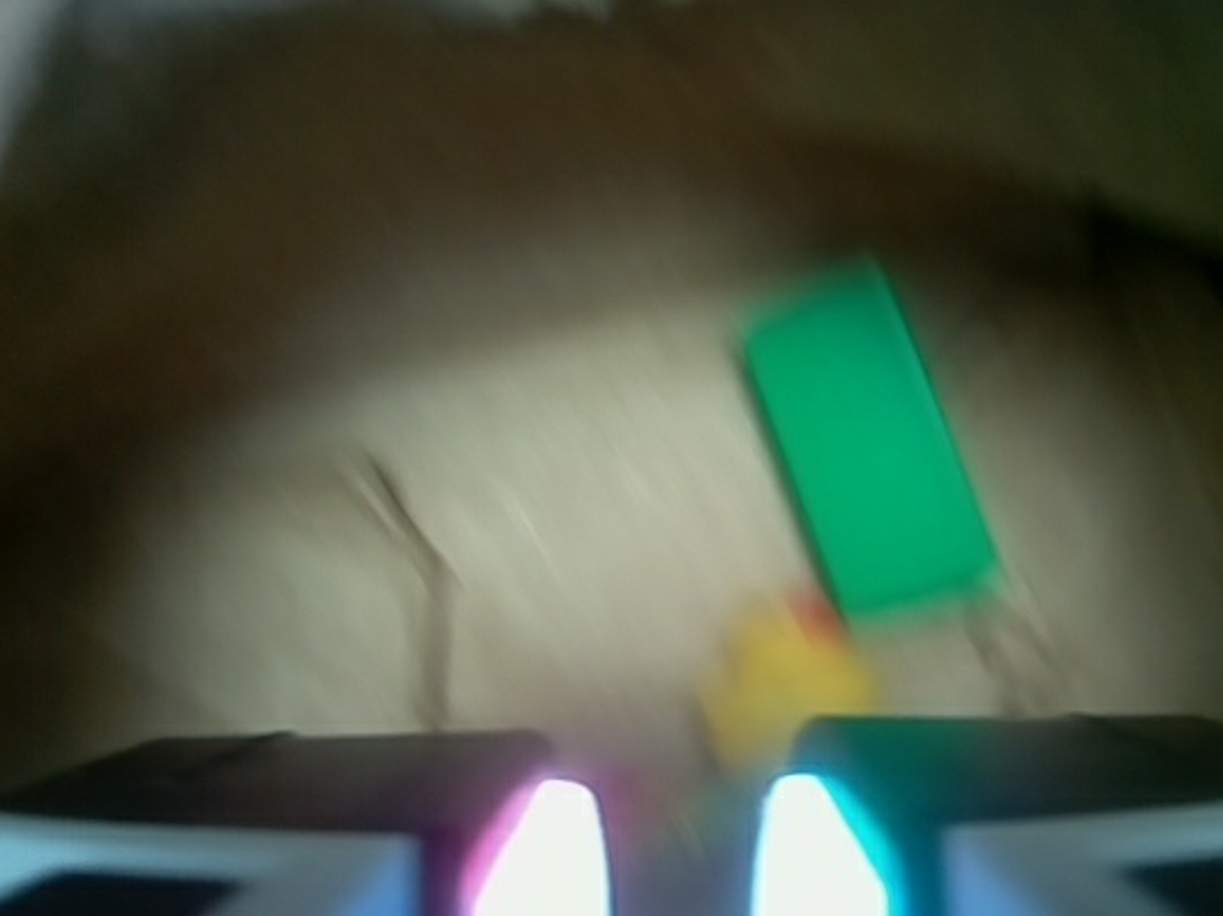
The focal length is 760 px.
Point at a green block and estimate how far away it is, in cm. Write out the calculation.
Location: (854, 416)
Endpoints: (787, 478), (942, 418)
Size in pixels = √((942 − 787)² + (478 − 418)²) = 166 px
True size ≈ 2.9 cm
Depth = focal length × true size ÷ size in pixels = 760 × 2.9 ÷ 166 = 13.3 cm
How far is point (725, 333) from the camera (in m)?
0.149
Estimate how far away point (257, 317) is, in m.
0.130
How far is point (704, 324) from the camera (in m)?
0.150
